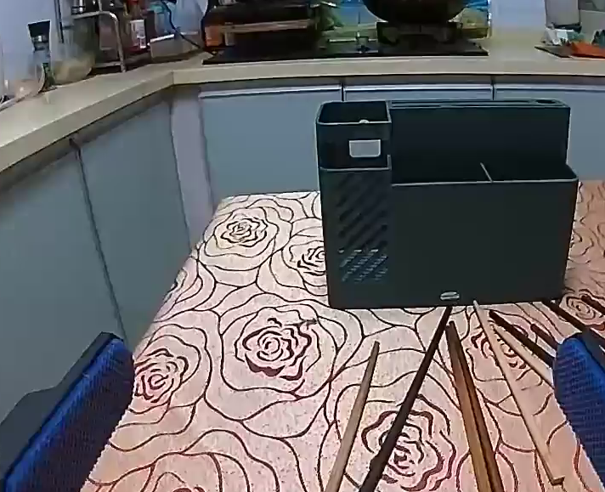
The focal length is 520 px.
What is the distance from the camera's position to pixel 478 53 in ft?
3.954

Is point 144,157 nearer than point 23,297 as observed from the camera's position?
No

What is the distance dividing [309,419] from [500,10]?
1650 millimetres

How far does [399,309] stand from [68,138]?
0.696 m

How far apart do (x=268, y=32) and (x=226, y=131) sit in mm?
310

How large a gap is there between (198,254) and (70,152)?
466 millimetres

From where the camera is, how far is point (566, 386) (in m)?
0.107

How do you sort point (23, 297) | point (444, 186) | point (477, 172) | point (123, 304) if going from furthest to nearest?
point (123, 304) → point (23, 297) → point (477, 172) → point (444, 186)

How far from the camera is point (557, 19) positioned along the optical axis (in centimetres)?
144.9

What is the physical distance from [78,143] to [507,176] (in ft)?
2.511

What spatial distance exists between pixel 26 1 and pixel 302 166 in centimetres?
88.8

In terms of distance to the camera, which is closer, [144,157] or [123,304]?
[123,304]

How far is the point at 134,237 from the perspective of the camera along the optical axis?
1.136 meters

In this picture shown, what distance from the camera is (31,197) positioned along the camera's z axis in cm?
76.7

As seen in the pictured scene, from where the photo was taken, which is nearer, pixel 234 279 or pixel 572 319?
pixel 572 319

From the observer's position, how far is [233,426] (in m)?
0.335

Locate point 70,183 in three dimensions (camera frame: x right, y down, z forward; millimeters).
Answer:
(-421, -105, 876)

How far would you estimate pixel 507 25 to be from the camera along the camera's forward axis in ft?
5.149

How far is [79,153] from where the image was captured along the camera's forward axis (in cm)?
90.0

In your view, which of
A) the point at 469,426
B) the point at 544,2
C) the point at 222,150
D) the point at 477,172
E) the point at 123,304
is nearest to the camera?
the point at 469,426

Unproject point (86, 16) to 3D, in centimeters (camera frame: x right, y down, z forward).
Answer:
(-62.9, -63.5, 130.0)

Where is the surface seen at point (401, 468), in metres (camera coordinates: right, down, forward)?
(0.057, 0.134, 0.289)

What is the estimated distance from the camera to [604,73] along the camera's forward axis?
1080 millimetres
